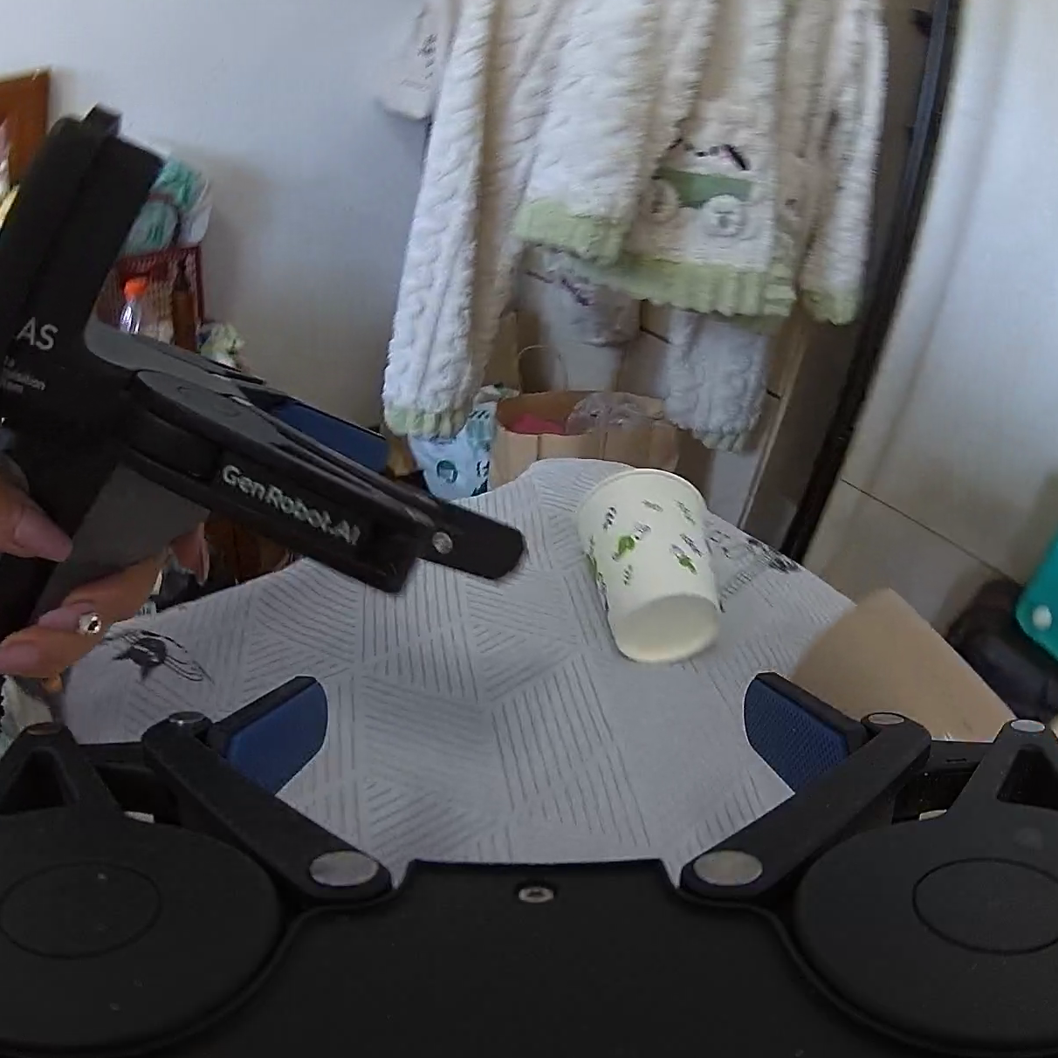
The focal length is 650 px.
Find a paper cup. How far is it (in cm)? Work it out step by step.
Pixel: (644, 518)
Opposite edges: (630, 469), (674, 661)
Apparent span = √((674 − 630)² + (661 − 469)²) = 197 px
True span ≈ 10.0 cm
Depth = focal length × true span ÷ apparent span = 650 × 10.0 ÷ 197 = 33.0 cm
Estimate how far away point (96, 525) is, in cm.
14.3
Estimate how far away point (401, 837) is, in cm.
22.3
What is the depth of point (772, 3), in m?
0.47
